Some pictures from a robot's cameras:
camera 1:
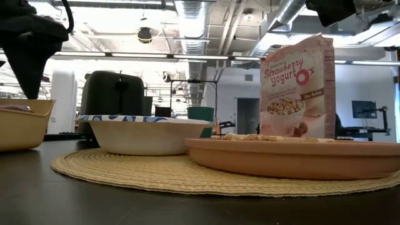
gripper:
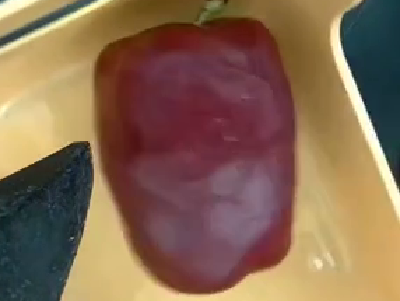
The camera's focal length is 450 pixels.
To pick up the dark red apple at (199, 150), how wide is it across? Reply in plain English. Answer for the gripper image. Around 2.2 inches across.
